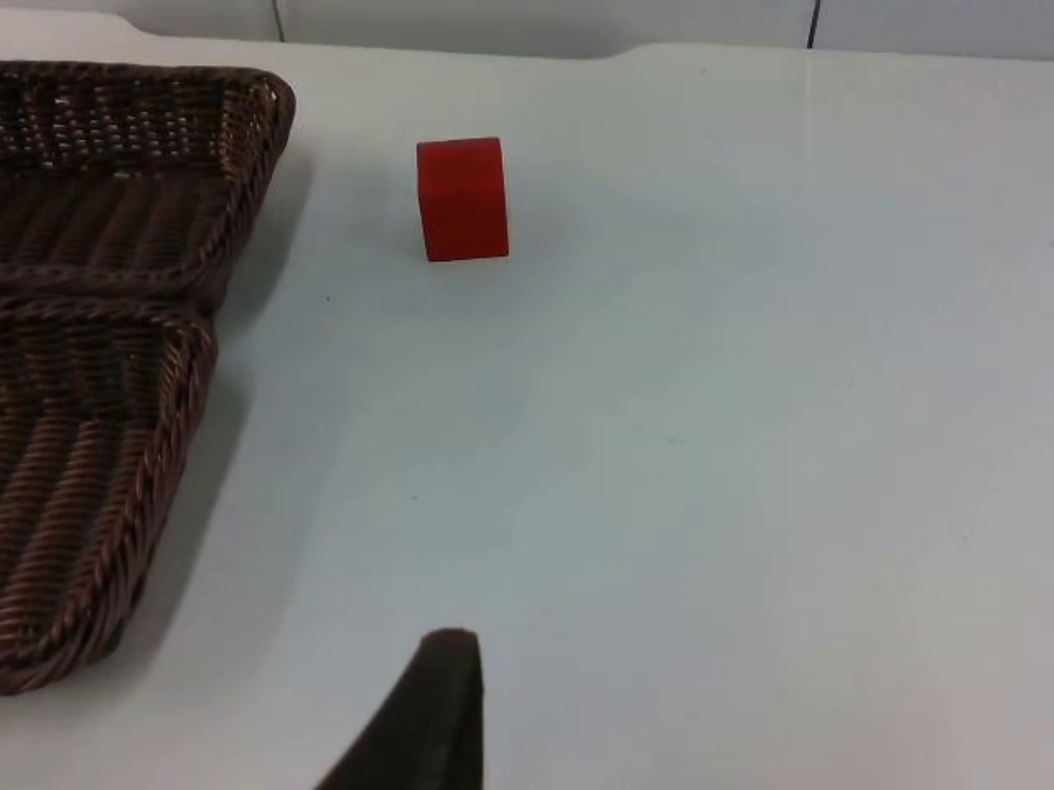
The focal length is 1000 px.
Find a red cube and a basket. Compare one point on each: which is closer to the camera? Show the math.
Red cube: pixel (458, 171), depth ≈ 56.0 cm
Basket: pixel (104, 377), depth ≈ 48.7 cm
Comparison: 48.7 < 56.0
Closer: basket
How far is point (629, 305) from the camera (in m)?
0.557
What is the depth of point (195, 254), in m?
0.491
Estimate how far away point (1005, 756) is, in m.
0.386
